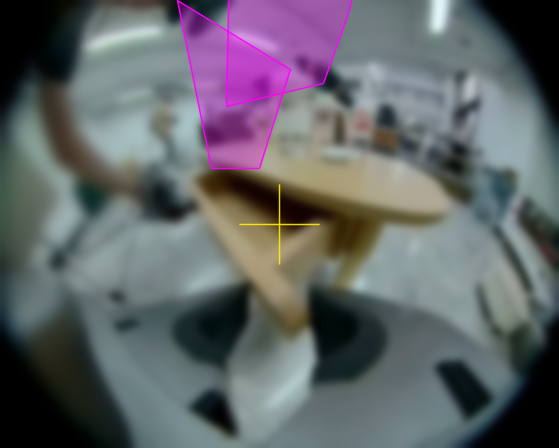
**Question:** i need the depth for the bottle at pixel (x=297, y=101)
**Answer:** 20.9 cm

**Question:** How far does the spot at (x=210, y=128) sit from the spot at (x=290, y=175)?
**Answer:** 213.0 cm

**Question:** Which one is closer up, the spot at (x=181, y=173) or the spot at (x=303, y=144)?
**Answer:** The spot at (x=303, y=144)

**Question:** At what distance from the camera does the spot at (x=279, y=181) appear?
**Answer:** 14.9 cm

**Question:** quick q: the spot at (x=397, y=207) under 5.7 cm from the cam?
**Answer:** No

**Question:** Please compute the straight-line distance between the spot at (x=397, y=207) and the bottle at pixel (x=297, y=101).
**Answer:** 26.6 cm

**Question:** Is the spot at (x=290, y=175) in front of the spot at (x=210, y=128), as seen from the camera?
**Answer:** Yes

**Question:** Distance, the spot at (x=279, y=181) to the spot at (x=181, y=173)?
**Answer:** 292.9 cm

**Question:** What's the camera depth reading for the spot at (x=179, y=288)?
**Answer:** 46.8 cm

